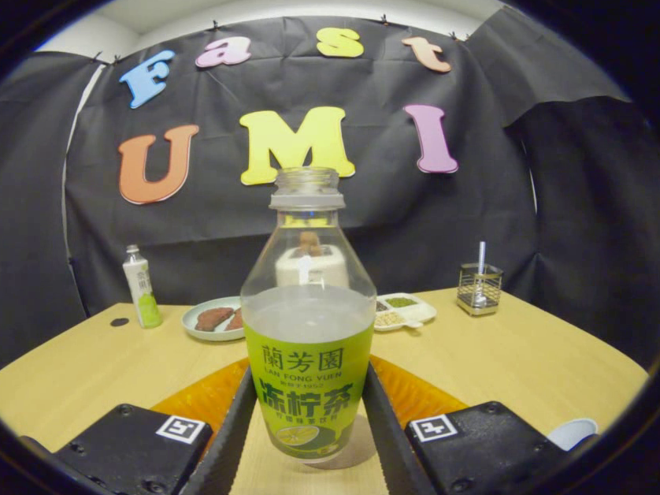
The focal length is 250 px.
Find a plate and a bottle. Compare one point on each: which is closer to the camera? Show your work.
Plate: at (212, 336), depth ~ 42.0 cm
Bottle: at (306, 288), depth ~ 10.0 cm
Depths: 10.0 < 42.0
Answer: bottle
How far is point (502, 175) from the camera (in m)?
0.67
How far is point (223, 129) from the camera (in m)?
0.66
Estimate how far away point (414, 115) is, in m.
0.65
